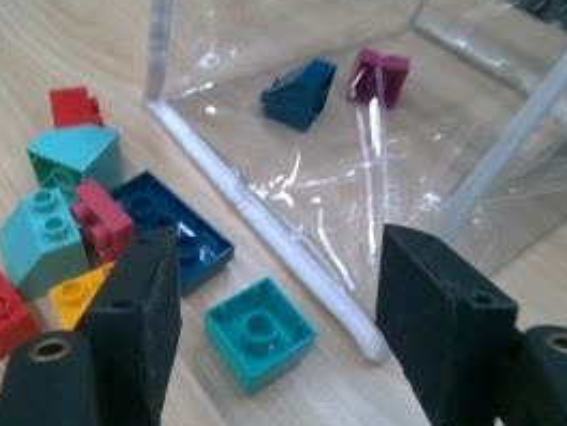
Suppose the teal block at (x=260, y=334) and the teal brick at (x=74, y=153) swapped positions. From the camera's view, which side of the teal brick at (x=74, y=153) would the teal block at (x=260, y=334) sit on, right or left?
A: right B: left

B: left

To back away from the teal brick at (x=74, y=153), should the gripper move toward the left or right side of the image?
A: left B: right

B: right

